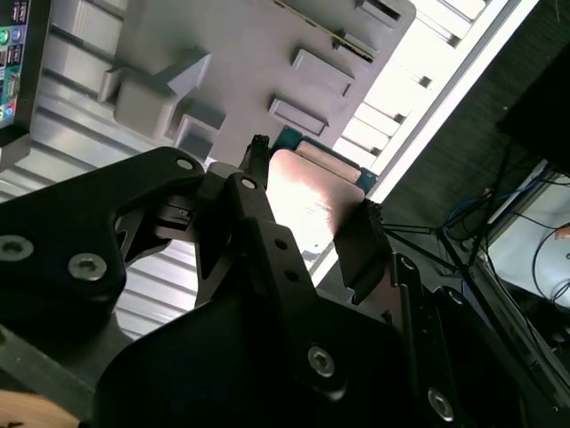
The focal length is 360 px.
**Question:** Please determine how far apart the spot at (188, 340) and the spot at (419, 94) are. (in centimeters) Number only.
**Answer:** 33.8

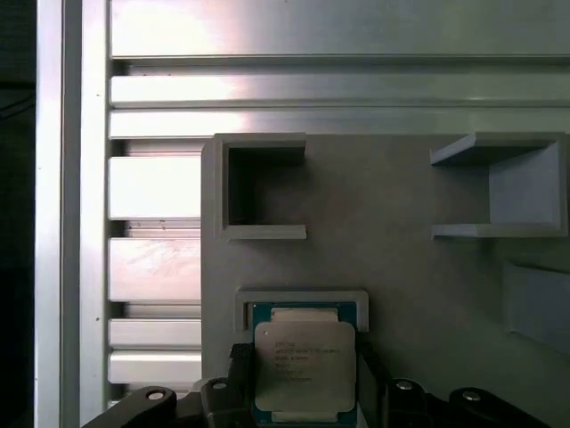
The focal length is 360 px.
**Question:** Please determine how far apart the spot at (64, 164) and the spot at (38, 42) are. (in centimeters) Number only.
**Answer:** 6.3

